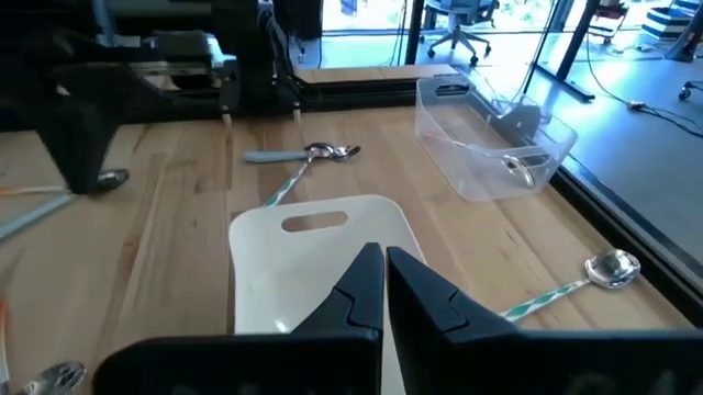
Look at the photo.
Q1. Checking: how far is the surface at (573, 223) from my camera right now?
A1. 41 centimetres

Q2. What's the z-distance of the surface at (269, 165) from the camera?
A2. 47 centimetres

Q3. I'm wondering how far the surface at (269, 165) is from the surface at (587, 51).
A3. 417 centimetres

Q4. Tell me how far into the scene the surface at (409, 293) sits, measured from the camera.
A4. 8 centimetres

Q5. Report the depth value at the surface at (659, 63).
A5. 343 centimetres

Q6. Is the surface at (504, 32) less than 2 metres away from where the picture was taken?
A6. no

